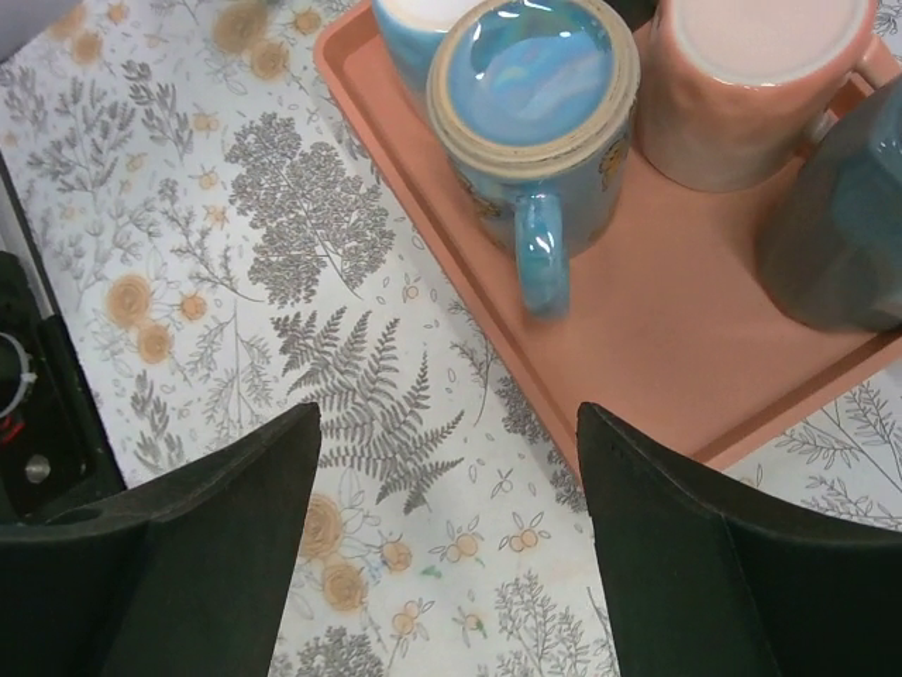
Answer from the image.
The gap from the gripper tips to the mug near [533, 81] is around five inches.
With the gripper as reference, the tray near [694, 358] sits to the right.
